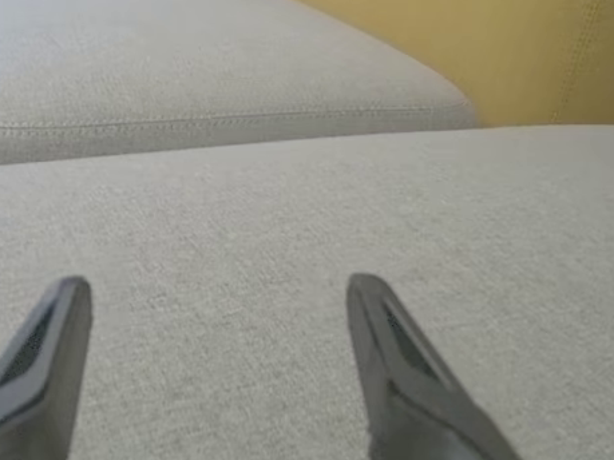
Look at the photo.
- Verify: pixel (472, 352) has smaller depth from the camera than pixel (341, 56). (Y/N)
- Y
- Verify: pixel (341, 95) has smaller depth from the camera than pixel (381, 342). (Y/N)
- N
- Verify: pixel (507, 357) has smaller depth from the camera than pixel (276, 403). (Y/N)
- N
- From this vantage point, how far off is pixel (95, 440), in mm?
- Looks like 164 mm.
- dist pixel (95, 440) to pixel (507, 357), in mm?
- Best guess: 136 mm.
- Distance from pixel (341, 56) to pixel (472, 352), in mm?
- About 507 mm apart.
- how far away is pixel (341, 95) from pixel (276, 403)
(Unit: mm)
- It's about 466 mm.
